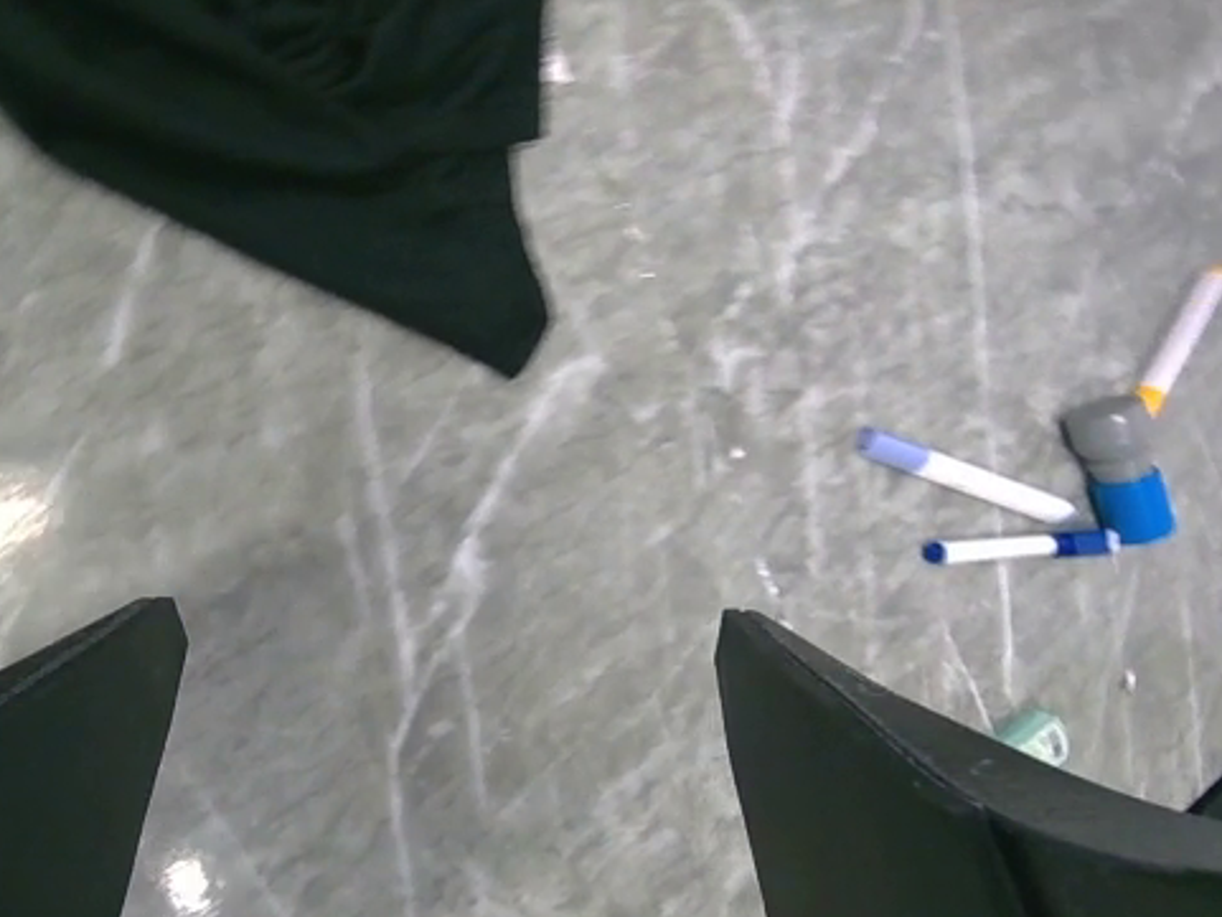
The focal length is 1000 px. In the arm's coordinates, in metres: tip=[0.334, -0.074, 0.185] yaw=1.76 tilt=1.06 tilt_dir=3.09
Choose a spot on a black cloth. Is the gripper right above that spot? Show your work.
Black cloth: at (301, 72)
Spot straight below the gripper: (251, 631)
Error right in the image ≈ 0.001 m
Error up in the image ≈ 0.164 m
Image right, in the arm's axes = (cos(yaw), sin(yaw)) = (cos(1.76), sin(1.76)) = (-0.188, 0.982)
Image up, in the arm's axes = (-sin(yaw), cos(yaw)) = (-0.982, -0.188)
Move = error right * image right + error up * image up = 0.001 * (-0.188, 0.982) + 0.164 * (-0.982, -0.188) = (-0.161, -0.030) m
New position = tip + move = (0.334, -0.074) + (-0.161, -0.030) = (0.173, -0.104) m
Distance to move = sqrt((-0.161)^2 + (-0.030)^2) = 0.164 m
Lined up (within 0.02 m)? 0.164 >= 0.02, so no
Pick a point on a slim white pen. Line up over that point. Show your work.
Slim white pen: at (887, 450)
Spot straight below the gripper: (251, 631)
Error right in the image ≈ 0.256 m
Error up in the image ≈ 0.076 m
Image right, in the arm's axes = (cos(yaw), sin(yaw)) = (cos(1.76), sin(1.76)) = (-0.188, 0.982)
Image up, in the arm's axes = (-sin(yaw), cos(yaw)) = (-0.982, -0.188)
Move = error right * image right + error up * image up = 0.256 * (-0.188, 0.982) + 0.076 * (-0.982, -0.188) = (-0.123, 0.237) m
New position = tip + move = (0.334, -0.074) + (-0.123, 0.237) = (0.211, 0.163) m
Distance to move = sqrt((-0.123)^2 + 0.237^2) = 0.267 m
Already lined up (within 0.02 m)? 0.267 >= 0.02, so no
